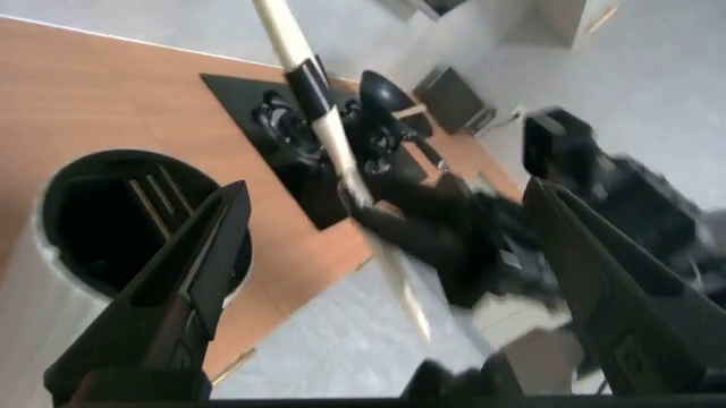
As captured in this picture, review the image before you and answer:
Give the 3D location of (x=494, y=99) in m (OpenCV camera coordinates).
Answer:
(0.757, -0.623, 2.082)

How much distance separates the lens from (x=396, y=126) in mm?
1015

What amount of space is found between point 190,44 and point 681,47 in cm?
212.2

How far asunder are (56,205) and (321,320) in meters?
1.53

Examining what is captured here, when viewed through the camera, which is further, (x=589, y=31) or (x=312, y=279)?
(x=589, y=31)

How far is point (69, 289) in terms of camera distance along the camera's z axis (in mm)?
194

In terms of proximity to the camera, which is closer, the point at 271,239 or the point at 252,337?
the point at 252,337

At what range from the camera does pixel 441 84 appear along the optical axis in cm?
181.0

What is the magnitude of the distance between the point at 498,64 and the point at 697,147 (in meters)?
1.04

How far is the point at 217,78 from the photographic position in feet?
2.56

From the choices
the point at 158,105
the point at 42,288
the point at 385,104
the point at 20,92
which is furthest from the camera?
the point at 385,104

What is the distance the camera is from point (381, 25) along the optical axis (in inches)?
47.57

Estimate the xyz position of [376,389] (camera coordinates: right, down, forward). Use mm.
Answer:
(66, 814, 1636)

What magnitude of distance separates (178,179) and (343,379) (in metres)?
1.47

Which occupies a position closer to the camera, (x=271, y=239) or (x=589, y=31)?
(x=271, y=239)

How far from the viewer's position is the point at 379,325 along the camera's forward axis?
1897mm

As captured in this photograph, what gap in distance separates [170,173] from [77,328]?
4.93 inches

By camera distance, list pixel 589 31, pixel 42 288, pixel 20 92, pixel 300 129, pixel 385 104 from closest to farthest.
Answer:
pixel 42 288
pixel 20 92
pixel 300 129
pixel 385 104
pixel 589 31

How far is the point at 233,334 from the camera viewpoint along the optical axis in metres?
0.45

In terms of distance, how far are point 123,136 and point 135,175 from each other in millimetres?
320

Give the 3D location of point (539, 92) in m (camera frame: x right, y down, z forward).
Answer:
(0.971, -0.633, 1.983)

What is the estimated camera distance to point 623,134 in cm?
185.5

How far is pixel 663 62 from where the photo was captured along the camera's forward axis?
1.73m
